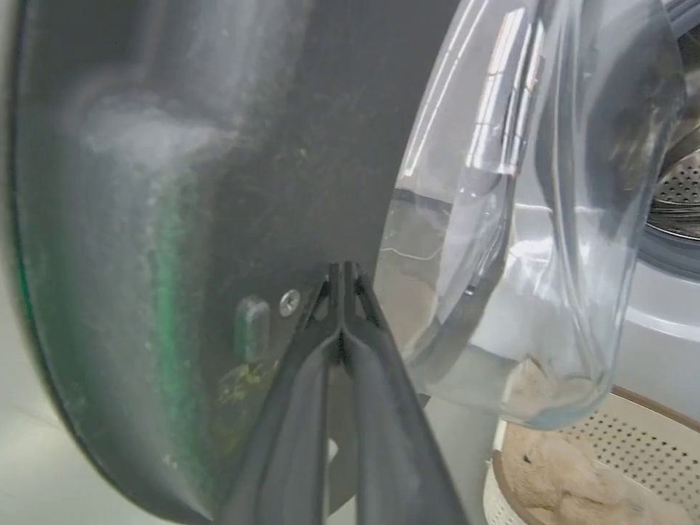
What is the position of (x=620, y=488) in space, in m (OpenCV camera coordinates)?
(0.315, 0.264, 0.403)

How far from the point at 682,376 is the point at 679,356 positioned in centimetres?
3.7

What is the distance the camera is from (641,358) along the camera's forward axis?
0.491 m

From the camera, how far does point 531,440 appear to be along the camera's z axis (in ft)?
1.556

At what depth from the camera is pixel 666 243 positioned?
0.435m

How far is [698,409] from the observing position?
0.485 meters

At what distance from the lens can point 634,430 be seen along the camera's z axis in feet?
1.617

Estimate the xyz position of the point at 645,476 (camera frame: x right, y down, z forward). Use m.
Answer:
(0.433, 0.315, 0.503)

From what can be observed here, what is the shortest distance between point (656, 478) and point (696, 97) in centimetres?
63.6

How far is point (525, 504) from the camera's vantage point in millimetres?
451

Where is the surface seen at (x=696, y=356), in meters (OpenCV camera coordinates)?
(0.458, 0.126, 0.451)

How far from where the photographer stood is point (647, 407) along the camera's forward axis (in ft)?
1.551

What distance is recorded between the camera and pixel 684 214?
67.0 centimetres

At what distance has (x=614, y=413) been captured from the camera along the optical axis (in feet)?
1.636
